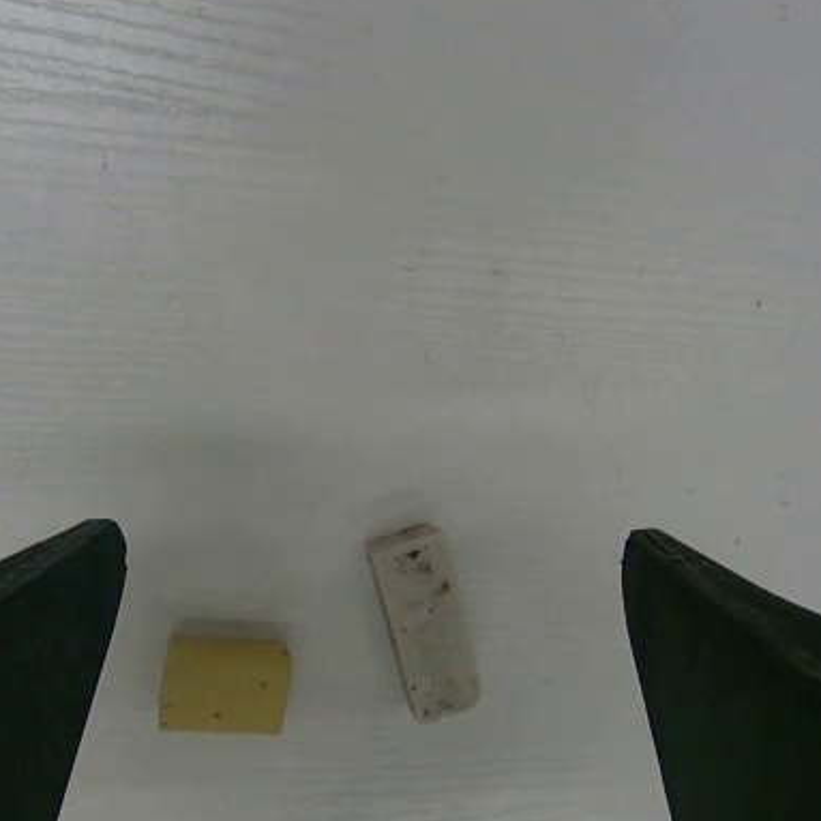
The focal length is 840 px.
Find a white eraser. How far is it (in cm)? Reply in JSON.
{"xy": [414, 577], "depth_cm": 22.6}
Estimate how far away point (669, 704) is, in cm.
12.2
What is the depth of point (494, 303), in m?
0.228
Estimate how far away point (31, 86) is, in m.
0.190
